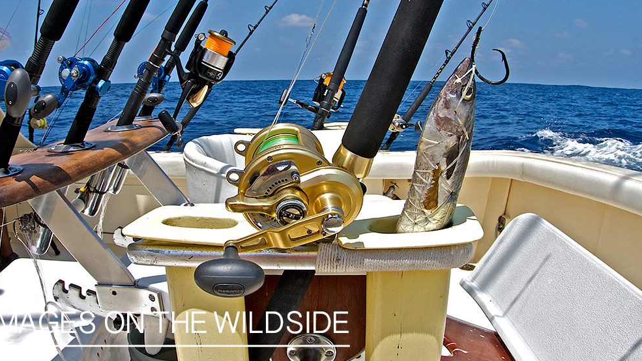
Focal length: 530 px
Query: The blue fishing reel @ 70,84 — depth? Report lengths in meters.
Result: Approximately 1.27 meters.
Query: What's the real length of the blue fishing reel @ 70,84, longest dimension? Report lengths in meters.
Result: Approximately 0.20 meters.
